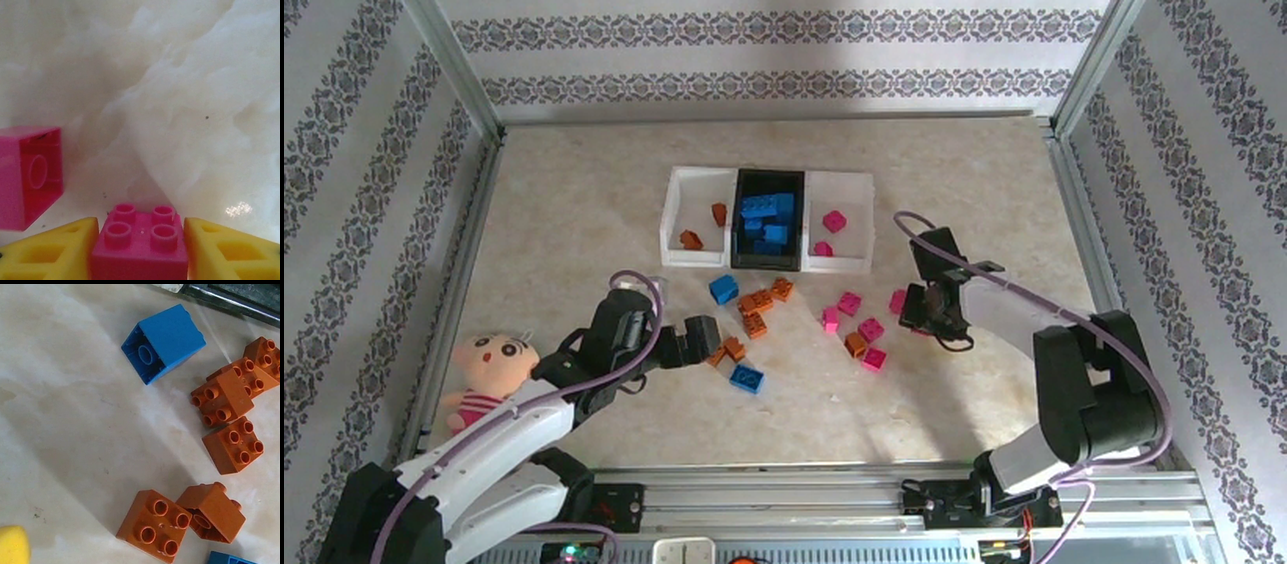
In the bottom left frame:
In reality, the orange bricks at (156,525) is 1.4 inches wide.
